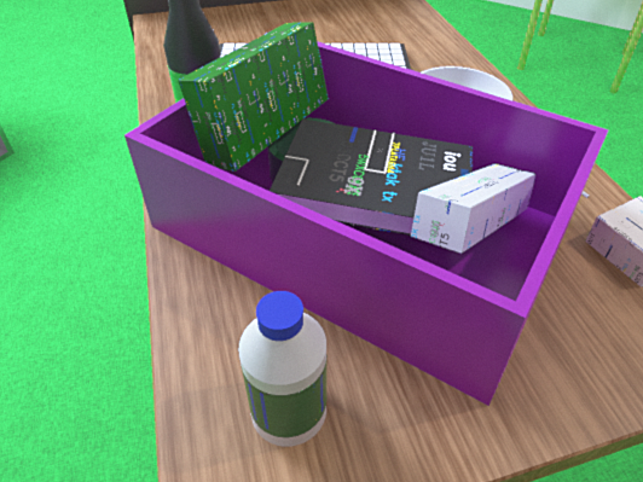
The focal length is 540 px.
Input: Range to the bottle at (x=284, y=370), in centimeters? No need to be exact.
Output: 36 cm or so.
Input: which is nearer, the book at (x=365, y=173) or the box at (x=470, y=207)
Output: The box is nearer.
Input: Estimate how far the bottle at (x=284, y=370) lies from the box at (x=470, y=207) in the physical scene. Give it in centimeters. No need to be exact.
Output: Roughly 18 cm in a straight line.
Input: So how much further back is the spot at (x=324, y=109) than the spot at (x=285, y=86), then, in centimeters? No need to be exact.
Output: It's 12 cm farther away.
